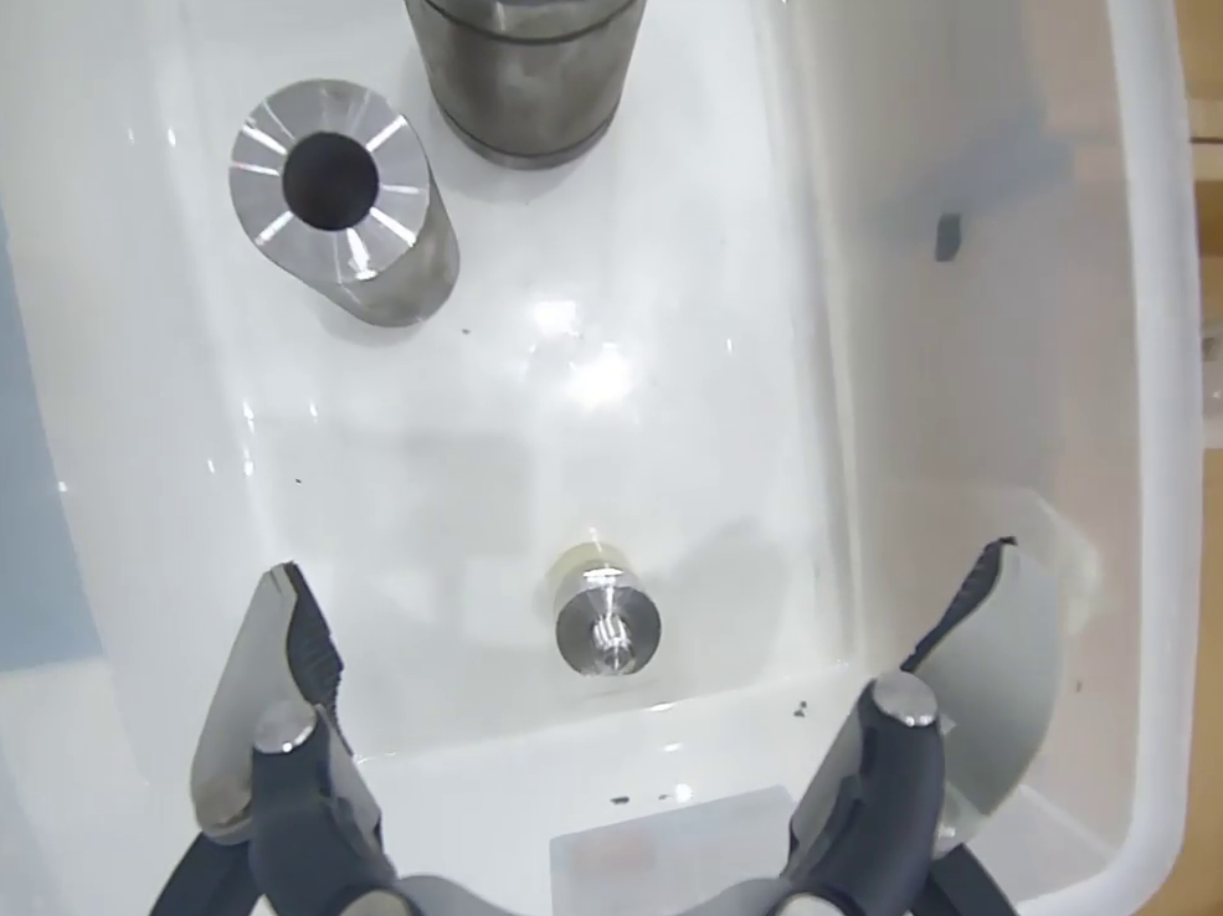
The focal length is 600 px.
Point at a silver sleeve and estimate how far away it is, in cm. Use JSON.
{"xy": [343, 205], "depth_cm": 11.7}
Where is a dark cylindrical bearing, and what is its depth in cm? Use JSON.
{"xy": [523, 25], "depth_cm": 9.9}
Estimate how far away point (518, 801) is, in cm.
19.2
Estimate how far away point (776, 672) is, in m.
0.195
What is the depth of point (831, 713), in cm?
19.7
